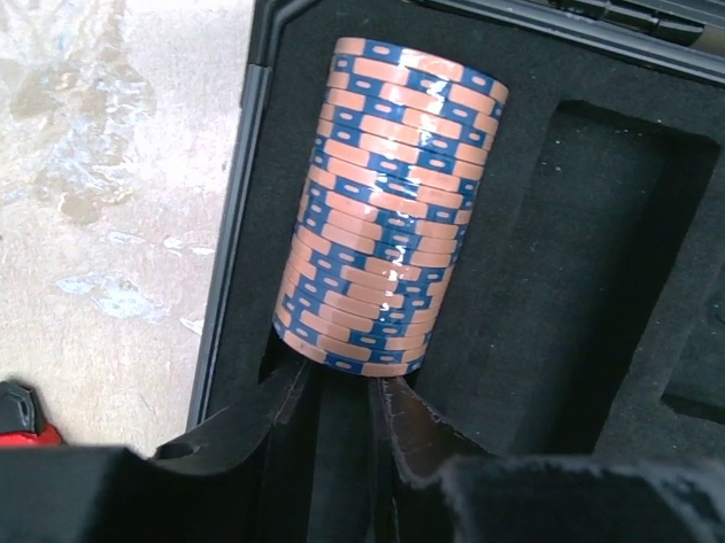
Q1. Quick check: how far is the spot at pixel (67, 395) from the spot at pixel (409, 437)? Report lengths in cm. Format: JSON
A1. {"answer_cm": 17.3}

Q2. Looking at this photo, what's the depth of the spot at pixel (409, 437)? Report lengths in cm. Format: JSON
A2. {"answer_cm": 7.8}

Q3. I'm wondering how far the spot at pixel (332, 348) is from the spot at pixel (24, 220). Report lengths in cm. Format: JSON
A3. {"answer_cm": 13.5}

